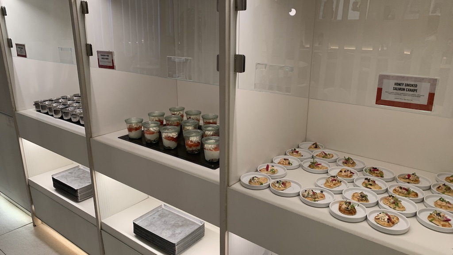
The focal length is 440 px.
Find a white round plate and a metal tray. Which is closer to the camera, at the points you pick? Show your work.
White round plate: at (393, 228), depth: about 124.9 cm
Metal tray: at (169, 223), depth: about 190.2 cm
Compare the depths: 124.9 < 190.2
Answer: white round plate
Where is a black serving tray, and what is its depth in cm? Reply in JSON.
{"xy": [174, 151], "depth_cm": 175.6}
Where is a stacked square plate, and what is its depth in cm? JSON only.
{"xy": [74, 183], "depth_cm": 223.2}
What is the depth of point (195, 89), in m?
2.11
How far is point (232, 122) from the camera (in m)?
1.43
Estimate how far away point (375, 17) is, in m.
1.33
